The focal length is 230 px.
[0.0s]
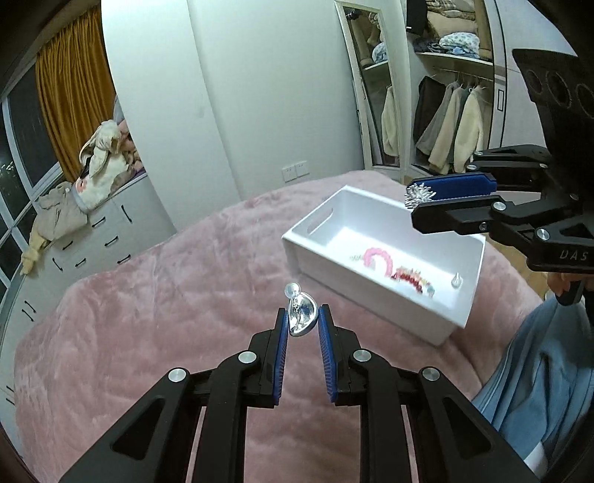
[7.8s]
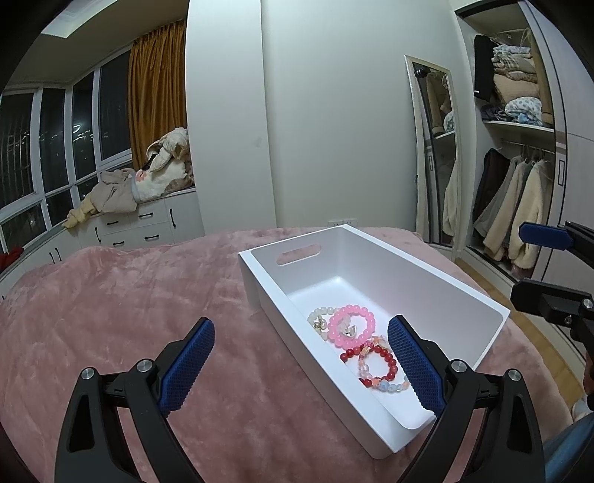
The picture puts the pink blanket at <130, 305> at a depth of 349 millimeters.
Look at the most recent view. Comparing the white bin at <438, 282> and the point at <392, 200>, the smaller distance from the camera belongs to the white bin at <438, 282>.
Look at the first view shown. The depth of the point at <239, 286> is 413 millimeters.
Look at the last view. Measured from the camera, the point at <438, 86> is 1348 millimeters away.
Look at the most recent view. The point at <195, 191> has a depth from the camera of 1297 millimeters.
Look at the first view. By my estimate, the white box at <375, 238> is 448 millimeters from the camera.
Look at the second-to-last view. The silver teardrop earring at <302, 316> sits 116 millimeters from the camera.
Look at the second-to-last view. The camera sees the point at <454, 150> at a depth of 1199 millimeters.
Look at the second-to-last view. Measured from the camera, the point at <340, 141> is 1314 millimeters away.
